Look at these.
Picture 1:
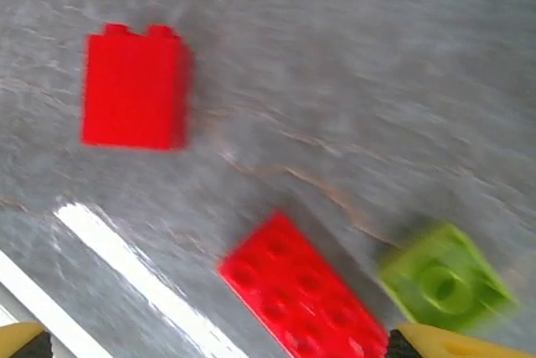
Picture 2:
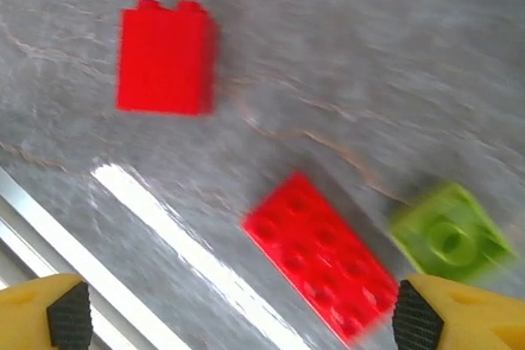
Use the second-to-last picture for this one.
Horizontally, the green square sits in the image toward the right.
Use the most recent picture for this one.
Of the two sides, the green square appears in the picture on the right.
